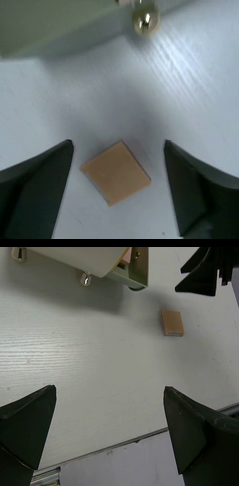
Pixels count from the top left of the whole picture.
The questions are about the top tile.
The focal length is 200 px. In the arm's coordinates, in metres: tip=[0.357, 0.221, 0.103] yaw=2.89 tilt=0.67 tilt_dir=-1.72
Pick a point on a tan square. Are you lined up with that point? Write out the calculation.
Tan square: pixel (115, 172)
Where the gripper would land if lowered straight down: (127, 120)
Gap right in the picture ≈ -0.013 m
Gap up in the picture ≈ -0.065 m
Picture right, in the arm's axes = (cos(yaw), sin(yaw)) = (cos(2.89), sin(2.89)) = (-0.969, 0.249)
Picture up, in the arm's axes = (-sin(yaw), cos(yaw)) = (-0.249, -0.969)
Move = gap right · picture right + gap up · picture up = -0.013 · (-0.969, 0.249) + (-0.065) · (-0.249, -0.969) = (0.029, 0.060) m
Target = tip + move = (0.357, 0.221) + (0.029, 0.060) = (0.386, 0.281) m
Length of the move = √(0.029² + 0.060²) = 0.067 m
Lined up (within 0.02 m)? 0.067 ≥ 0.02, so no
